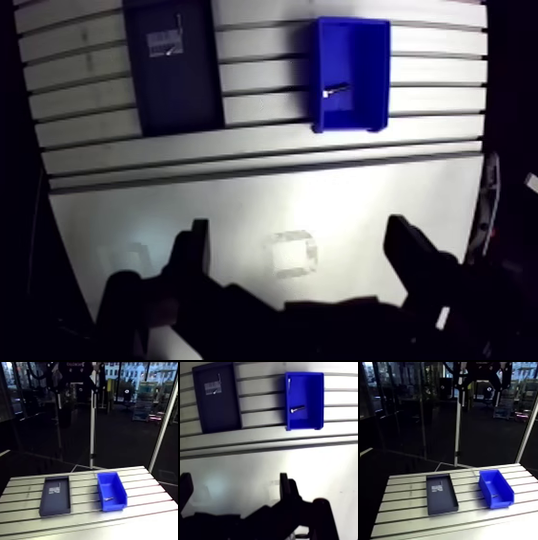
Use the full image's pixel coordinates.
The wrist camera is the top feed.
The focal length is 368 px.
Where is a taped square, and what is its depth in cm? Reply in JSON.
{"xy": [292, 255], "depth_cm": 63.3}
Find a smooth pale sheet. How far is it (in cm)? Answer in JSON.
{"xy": [242, 211], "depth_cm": 60.0}
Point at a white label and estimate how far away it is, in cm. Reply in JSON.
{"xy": [163, 42], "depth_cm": 50.1}
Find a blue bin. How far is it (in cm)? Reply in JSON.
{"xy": [358, 44], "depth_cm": 50.6}
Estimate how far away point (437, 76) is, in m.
0.524
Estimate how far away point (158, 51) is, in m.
0.506
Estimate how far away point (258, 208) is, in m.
0.598
